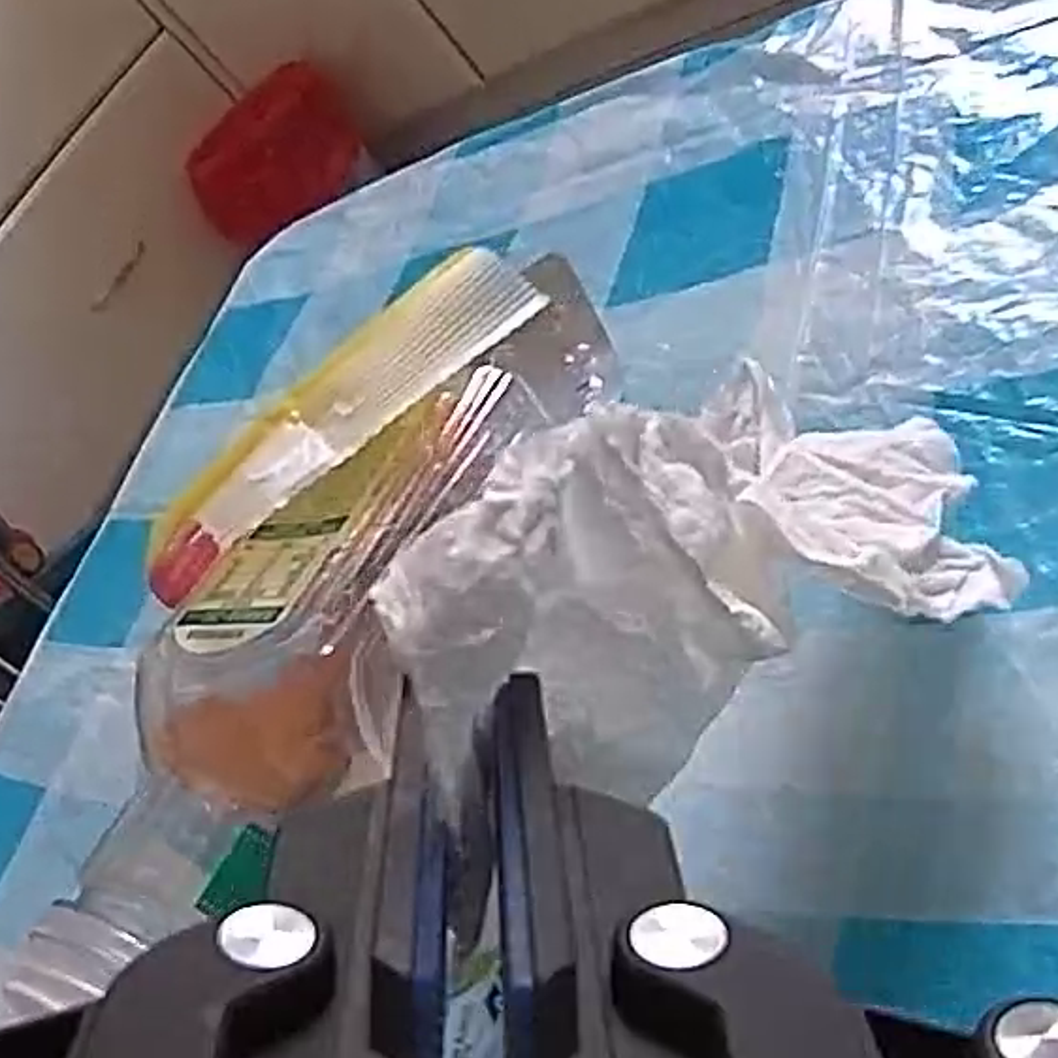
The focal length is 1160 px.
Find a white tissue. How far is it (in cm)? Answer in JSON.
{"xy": [624, 548], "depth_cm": 12.6}
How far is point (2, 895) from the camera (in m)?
0.33
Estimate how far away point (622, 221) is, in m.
0.36
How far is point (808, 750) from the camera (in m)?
0.20
